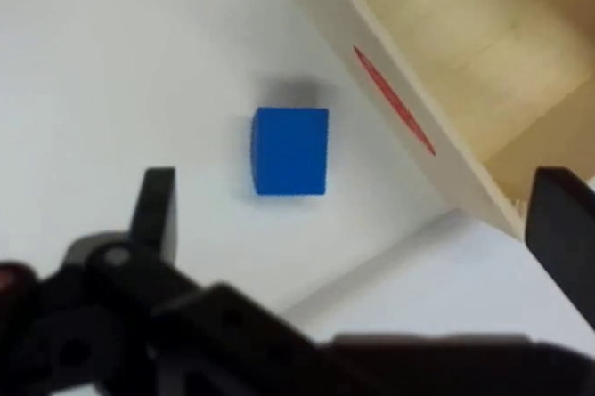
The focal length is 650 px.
- Am I right that the block is wider than 20 mm?
- Yes.
- The box seen at [530, 1] is how far from the block seen at [289, 151]?
- About 129 mm.
